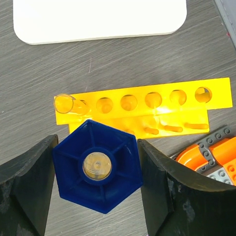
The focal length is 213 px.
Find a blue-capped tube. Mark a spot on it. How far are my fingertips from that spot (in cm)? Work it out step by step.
Where the fingertips would meet: at (96, 142), depth ~ 14.9 cm
Blue-capped tube: at (98, 167), depth ~ 13.0 cm
Forward = object depth - fingertip depth = 13.0 - 14.9 = -1.9 cm
Right of the fingertips ~ 0.1 cm
Down from the fingertips ~ 1.3 cm
Distance = sqrt(forward**2 + right**2 + down**2) = sqrt((-1.9)**2 + 0.1**2 + 1.3**2) = 2.3 cm
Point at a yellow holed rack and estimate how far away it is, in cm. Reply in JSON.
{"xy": [167, 98], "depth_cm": 27.5}
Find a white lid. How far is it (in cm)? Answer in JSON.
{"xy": [98, 20], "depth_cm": 36.7}
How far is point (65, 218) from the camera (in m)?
0.371
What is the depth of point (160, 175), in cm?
8.8
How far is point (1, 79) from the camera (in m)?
0.387
